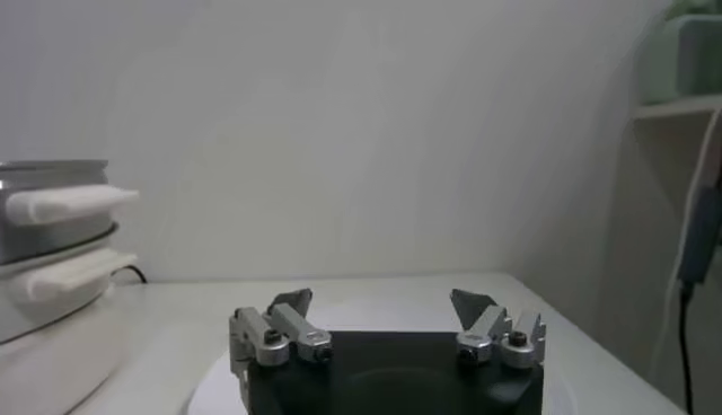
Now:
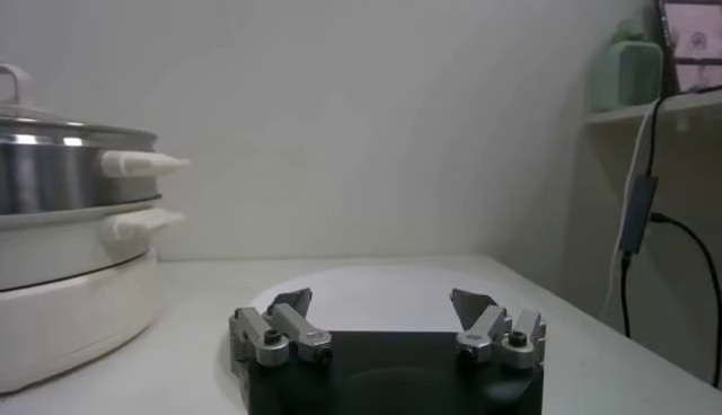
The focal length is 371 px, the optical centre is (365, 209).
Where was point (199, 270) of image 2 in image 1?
[185, 296]
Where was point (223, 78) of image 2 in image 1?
[208, 81]
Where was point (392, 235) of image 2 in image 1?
[401, 252]
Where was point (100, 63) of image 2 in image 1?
[75, 70]
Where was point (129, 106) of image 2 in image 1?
[108, 116]
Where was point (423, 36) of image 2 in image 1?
[434, 22]
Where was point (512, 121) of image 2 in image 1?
[542, 118]
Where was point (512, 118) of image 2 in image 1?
[542, 115]
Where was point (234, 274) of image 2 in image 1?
[221, 303]
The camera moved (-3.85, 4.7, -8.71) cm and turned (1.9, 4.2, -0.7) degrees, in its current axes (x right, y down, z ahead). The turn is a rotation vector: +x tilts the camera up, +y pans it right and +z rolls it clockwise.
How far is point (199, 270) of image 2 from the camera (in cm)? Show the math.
Same point in image 1: (185, 296)
Lens distortion: small
Corrected for the turn = (185, 296) rotated by (-1.9, -4.2, 0.7) degrees = (147, 310)
Shift in x = 147 − 199 = -52 px
Pixels from centre = 147 − 365 = -218 px
Depth = (focal length × move right − pixels from centre × move ahead) / shift = (371 × (-3.85) − (-218) × (-8.71)) / (-52) = (-1428.35 − 1898.78) / (-52) = -3327.13 / (-52) = 64.0 cm
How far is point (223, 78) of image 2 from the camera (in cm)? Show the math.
Same point in image 1: (208, 81)
Lens distortion: small
Corrected for the turn = (208, 81) rotated by (-1.9, -4.2, 0.7) degrees = (178, 88)
Shift in x = 178 − 223 = -45 px
Pixels from centre = 178 − 365 = -187 px
Depth = (focal length × move right − pixels from centre × move ahead) / shift = (371 × (-3.85) − (-187) × (-8.71)) / (-45) = (-1428.35 − 1628.77) / (-45) = -3057.12 / (-45) = 67.9 cm
